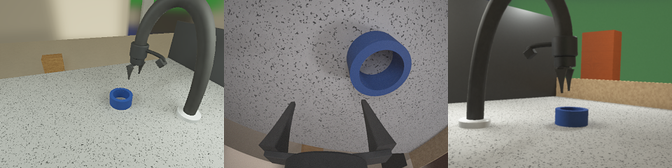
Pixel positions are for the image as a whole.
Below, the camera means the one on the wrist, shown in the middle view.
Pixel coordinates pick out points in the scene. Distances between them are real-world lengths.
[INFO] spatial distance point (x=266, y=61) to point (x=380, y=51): 9 inches.
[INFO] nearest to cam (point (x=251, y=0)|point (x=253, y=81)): Point (x=251, y=0).
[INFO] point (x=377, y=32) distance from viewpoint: 7 inches.
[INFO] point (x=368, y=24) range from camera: 7 inches.
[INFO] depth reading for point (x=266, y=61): 9 inches.
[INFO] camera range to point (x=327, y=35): 8 inches.
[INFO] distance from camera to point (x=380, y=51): 9 inches.
